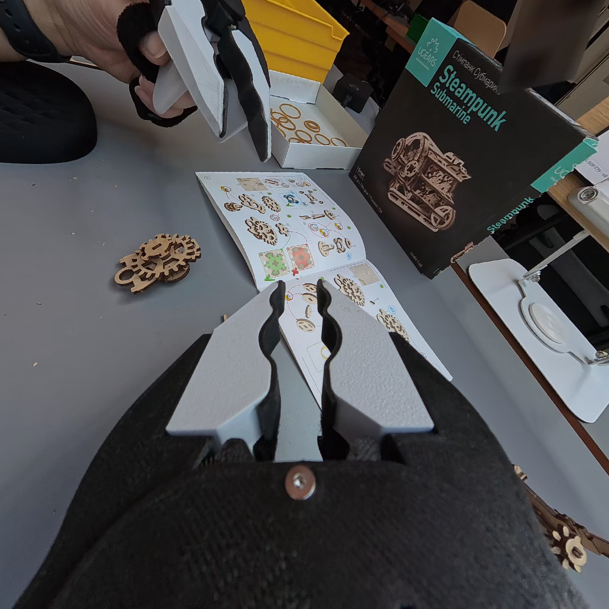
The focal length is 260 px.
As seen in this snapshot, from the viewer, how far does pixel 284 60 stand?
15.55 inches

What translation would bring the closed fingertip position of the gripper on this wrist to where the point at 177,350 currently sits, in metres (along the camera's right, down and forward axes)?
(-0.085, 0.045, 0.021)

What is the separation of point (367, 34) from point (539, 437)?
8.692ft

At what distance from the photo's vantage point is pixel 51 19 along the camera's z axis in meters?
0.181

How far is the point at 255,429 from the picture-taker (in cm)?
7.1

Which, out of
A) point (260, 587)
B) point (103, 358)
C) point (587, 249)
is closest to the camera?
point (260, 587)

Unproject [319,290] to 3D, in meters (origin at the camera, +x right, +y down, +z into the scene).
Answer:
(0.008, -0.007, 0.127)

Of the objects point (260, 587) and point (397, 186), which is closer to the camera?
point (260, 587)

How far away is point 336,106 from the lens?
43.5cm

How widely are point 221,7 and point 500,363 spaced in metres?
0.409

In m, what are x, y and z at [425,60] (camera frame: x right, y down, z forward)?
(0.123, -0.249, 0.260)

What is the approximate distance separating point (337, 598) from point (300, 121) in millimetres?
510

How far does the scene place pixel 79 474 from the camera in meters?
0.128

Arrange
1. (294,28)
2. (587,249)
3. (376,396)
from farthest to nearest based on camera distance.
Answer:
(587,249) → (294,28) → (376,396)

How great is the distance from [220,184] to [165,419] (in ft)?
0.853

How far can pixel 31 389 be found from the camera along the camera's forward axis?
0.138m

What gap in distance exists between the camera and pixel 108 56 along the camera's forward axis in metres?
0.201

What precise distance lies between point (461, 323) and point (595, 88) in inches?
187.08

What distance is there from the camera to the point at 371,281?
276 millimetres

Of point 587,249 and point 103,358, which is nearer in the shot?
point 103,358

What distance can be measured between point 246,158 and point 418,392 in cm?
33.3

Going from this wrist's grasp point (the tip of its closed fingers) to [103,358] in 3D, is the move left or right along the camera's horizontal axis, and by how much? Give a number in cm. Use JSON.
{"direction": "left", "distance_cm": 12.2}

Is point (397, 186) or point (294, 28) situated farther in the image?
point (294, 28)

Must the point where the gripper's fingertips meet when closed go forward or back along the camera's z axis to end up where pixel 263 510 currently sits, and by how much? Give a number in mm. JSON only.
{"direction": "back", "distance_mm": 107}

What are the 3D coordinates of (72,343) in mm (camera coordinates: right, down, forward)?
(-140, 24, 155)

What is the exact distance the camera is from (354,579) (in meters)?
0.039

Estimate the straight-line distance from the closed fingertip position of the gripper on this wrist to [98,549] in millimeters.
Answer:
127
